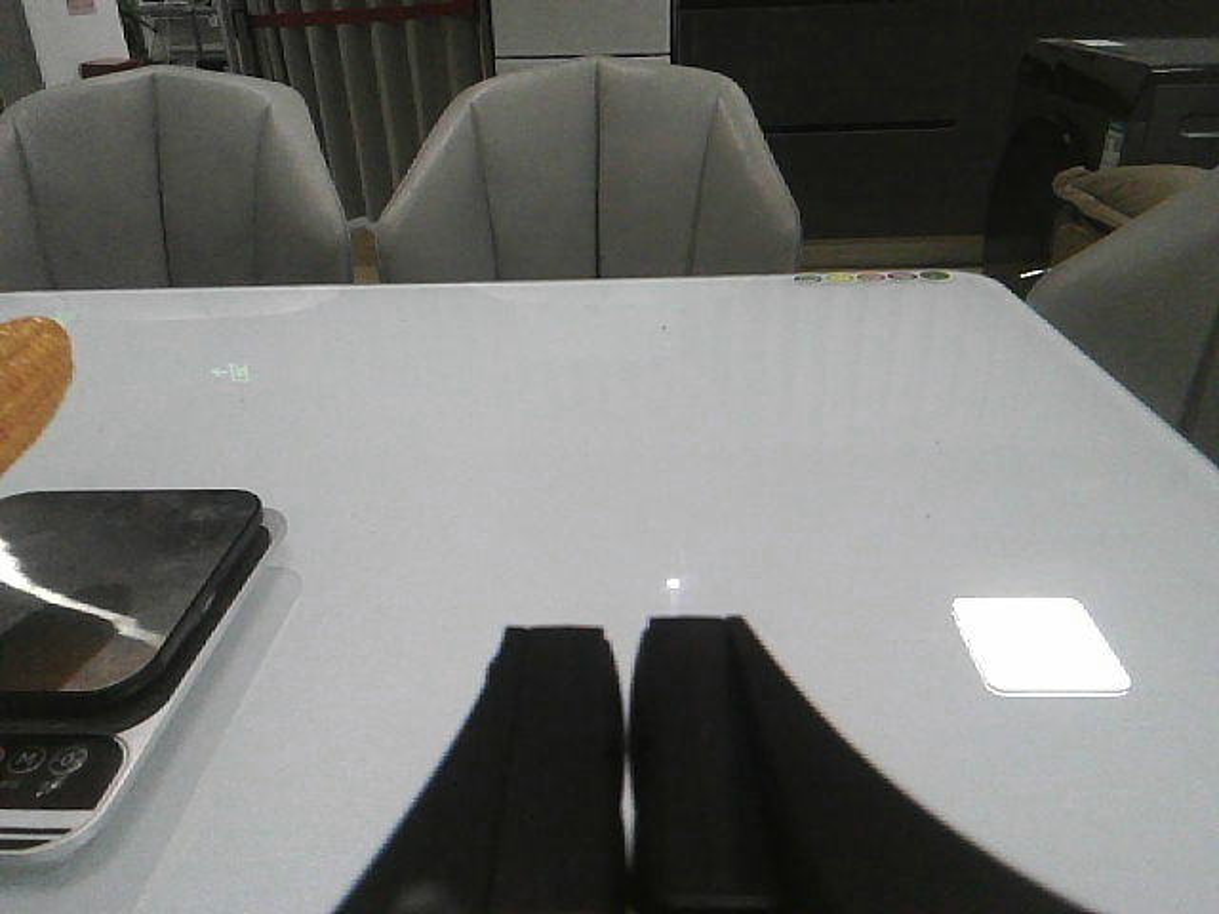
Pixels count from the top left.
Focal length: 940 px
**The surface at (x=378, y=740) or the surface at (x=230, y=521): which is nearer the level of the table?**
The surface at (x=378, y=740)

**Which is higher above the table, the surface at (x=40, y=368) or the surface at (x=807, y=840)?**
The surface at (x=807, y=840)

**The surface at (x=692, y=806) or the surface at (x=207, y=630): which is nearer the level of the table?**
The surface at (x=207, y=630)

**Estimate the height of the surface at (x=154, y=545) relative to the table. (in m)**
0.039 metres

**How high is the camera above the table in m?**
0.259 metres

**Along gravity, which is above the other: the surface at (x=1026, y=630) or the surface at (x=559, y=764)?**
The surface at (x=559, y=764)

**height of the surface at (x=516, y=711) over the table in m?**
0.194 metres

